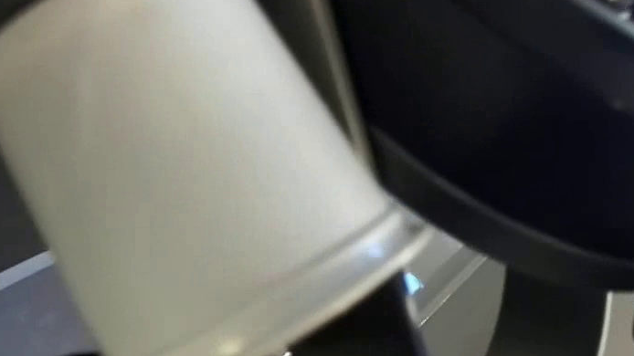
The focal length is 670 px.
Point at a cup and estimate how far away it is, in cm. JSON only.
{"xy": [179, 180], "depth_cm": 7.2}
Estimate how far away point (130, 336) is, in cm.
7.3
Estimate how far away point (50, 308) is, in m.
0.39
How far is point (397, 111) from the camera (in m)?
0.11
